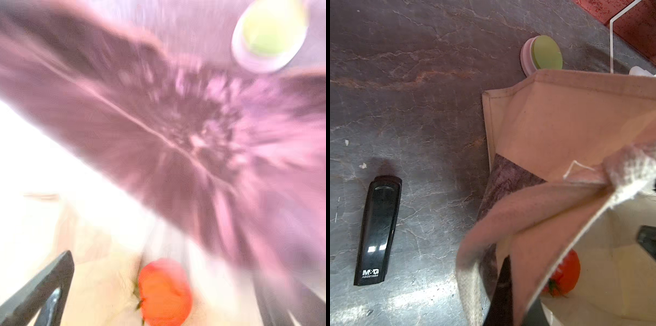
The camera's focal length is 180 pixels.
The camera depth at the round green-topped disc @ (x=545, y=53) is 32.5 centimeters.
The camera depth at the stapler @ (x=378, y=228) is 20.4 centimeters.
The camera depth at the red tomato @ (x=565, y=272) is 25.3 centimeters.
The camera depth at the spot at (x=474, y=80) is 29.8 centimeters.
The camera depth at the spot at (x=410, y=223) is 24.8 centimeters.
The camera depth at the spot at (x=366, y=311) is 22.5 centimeters.
The estimated distance from the stapler @ (x=378, y=228) to the round green-topped disc @ (x=545, y=53) is 35.0 centimeters.
